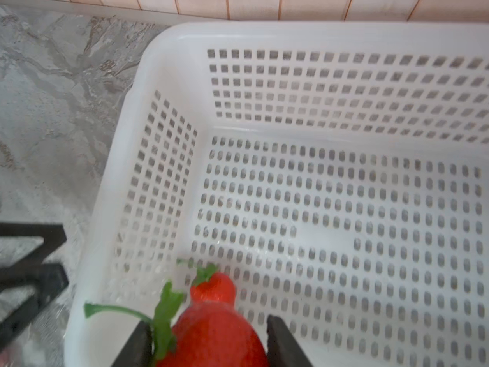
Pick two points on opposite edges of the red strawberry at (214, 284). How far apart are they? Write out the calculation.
True span: about 3.7 cm
Opposite edges: (193, 282), (235, 286)
Span in the image = sqrt((235 - 193)^2 + (286 - 282)^2) = 42 px
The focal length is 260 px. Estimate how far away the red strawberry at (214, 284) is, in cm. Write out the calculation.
Depth = focal length * true span / span in the image = 260 * 3.7 / 42 = 22.9 cm
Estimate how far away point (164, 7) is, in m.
0.38
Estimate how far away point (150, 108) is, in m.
0.21
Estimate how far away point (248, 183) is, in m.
0.28
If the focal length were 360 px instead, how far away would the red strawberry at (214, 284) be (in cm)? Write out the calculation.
Depth = focal length * true span / span in the image = 360 * 3.7 / 42 = 31.7 cm
